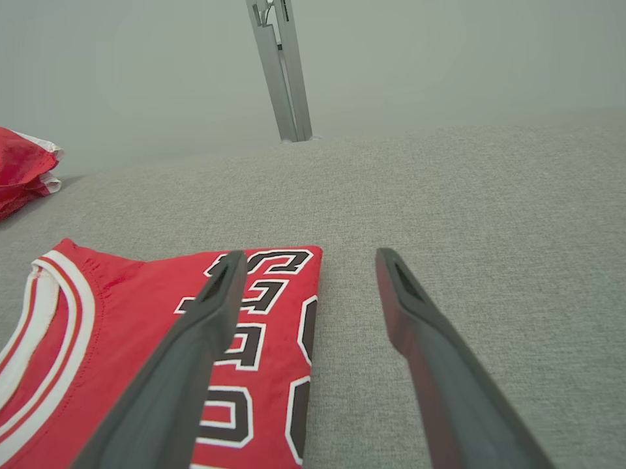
1. Range to the point at (621, 110)? (in centimeters)
Around 37.8 cm.
2. How much further from the lens than the point at (503, 381) is the point at (6, 152)? (in centimeters)
Around 21.4 cm.
3. Could you work out the distance between the point at (305, 98) and the point at (621, 110)? (in centimeters)
Around 50.6 cm.
4. 30 cm — is the point at (305, 98) closer than that to the camera? (yes/no)
No.
5. How far back from the lens is the point at (424, 116)? (in centimeters)
Around 68.3 cm.
6. If you stretched a string from the point at (6, 152) straight to the point at (363, 357), how long would it be? (in centimeters)
Around 49.9 cm.
7. For this image, determine the depth of the point at (363, 357). (in centimeters)
Around 18.9 cm.
